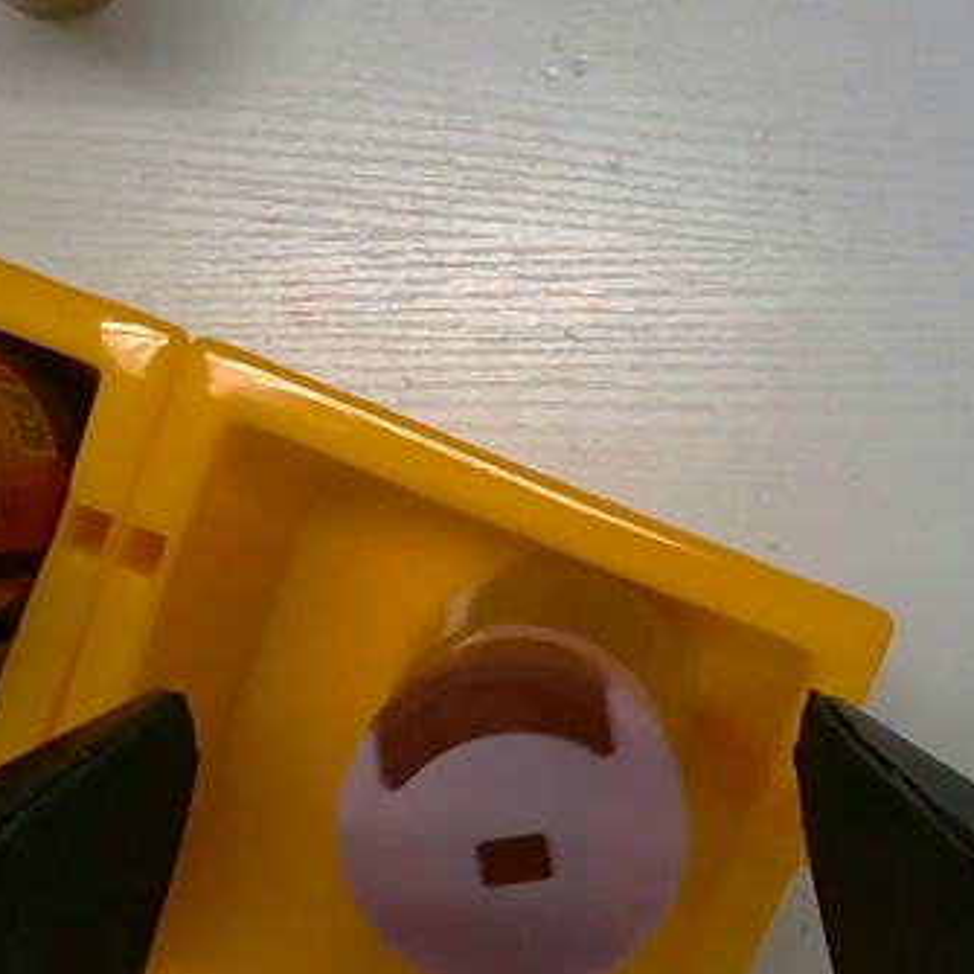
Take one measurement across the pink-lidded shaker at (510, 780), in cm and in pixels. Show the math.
Physical span ≈ 4.3 cm
Endpoints: (347, 780), (681, 780)
Span in pixels = 681 - 347 = 334 px
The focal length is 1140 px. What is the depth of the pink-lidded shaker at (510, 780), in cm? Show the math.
Distance = focal length · physical span / span in pixels = 1140 · 4.3 / 334 = 14.7 cm
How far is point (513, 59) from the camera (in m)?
0.247
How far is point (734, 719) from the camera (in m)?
0.198
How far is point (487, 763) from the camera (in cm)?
14.5
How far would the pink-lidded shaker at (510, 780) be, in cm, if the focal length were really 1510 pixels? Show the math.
Distance = focal length · physical span / span in pixels = 1510 · 4.3 / 334 = 19.4 cm
